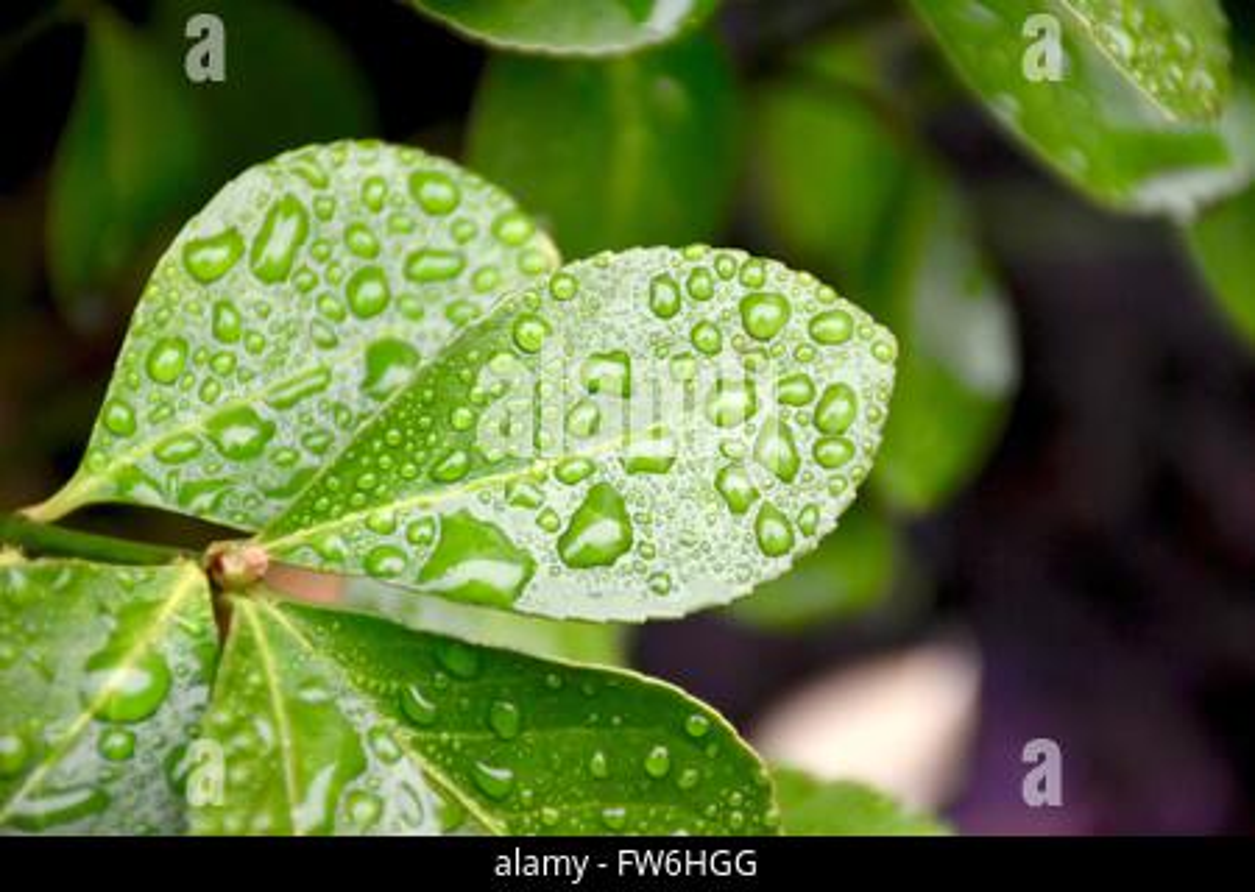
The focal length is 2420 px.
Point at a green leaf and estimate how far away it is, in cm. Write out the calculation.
Pixel: (612, 441)
Opposite edges: (260, 542), (891, 358)
Size in the image = sqrt((891 - 260)^2 + (542 - 358)^2) = 657 px
Physical size ≈ 4.6 cm
Depth = focal length * physical size / size in the image = 2420 * 4.6 / 657 = 16.9 cm
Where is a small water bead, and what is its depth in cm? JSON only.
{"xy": [280, 241], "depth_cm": 18.2}
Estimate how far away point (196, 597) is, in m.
0.168
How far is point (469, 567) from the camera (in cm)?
16.7
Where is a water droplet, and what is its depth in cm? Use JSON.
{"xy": [475, 564], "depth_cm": 16.7}
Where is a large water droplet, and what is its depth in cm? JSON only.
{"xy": [598, 531], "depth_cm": 16.6}
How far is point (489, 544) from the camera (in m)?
0.167
